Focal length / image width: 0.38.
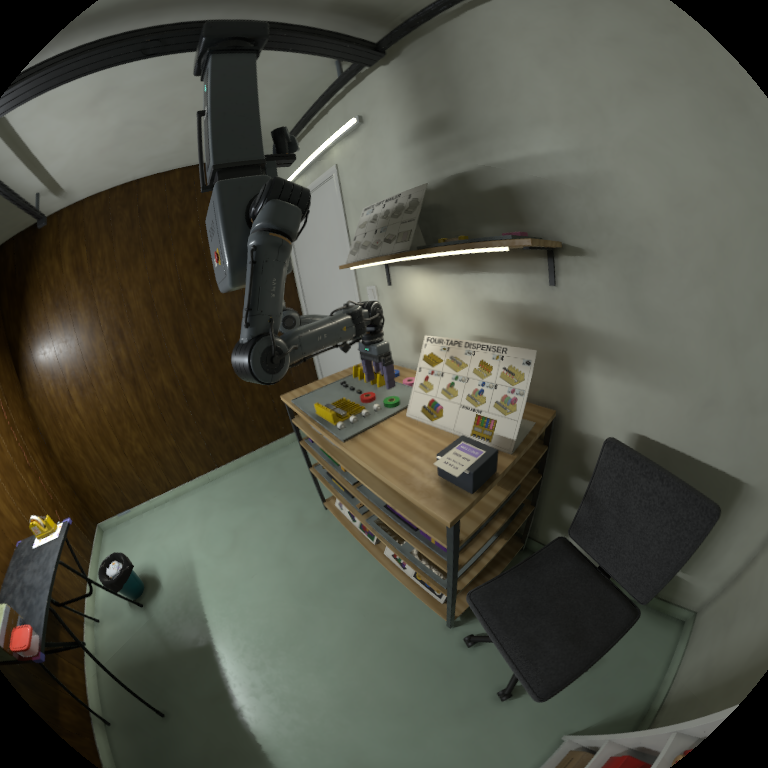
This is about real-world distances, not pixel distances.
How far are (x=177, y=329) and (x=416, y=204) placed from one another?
189.3cm

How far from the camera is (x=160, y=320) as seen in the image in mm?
1658

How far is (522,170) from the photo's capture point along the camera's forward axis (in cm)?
65.8

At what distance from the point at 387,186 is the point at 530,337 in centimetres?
91.9

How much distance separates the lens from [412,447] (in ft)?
2.861

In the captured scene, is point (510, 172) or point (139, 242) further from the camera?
point (139, 242)

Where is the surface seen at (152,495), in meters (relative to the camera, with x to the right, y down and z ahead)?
(-2.003, 0.965, 1.800)

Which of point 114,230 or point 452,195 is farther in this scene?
point 114,230

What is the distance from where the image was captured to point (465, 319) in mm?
1104

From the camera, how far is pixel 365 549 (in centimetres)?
143.0

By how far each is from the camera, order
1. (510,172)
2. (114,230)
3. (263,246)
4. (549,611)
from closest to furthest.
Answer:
(263,246), (549,611), (510,172), (114,230)

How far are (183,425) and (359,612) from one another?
1.886 meters

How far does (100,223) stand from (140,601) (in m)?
2.601

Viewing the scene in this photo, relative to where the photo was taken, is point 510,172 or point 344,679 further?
point 344,679

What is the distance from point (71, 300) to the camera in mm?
1131

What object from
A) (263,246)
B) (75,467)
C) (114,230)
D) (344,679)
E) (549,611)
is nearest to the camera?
(263,246)

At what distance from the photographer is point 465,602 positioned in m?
0.982

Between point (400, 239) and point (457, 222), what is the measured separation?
0.763ft

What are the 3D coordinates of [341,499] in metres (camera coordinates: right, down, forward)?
(-0.211, 0.573, 1.343)

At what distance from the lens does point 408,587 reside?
1111mm

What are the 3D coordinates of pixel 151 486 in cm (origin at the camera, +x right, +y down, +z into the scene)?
(-198.2, 87.4, 179.0)

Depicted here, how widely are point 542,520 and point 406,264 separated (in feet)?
4.438

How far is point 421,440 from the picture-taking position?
89.8 cm
